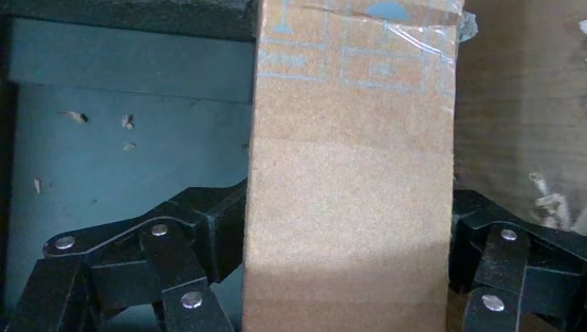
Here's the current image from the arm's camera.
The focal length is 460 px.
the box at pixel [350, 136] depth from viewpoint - 114 mm
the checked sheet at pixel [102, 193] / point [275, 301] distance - not found
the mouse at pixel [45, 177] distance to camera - no mouse in view
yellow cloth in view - no
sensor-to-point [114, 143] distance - 347 mm
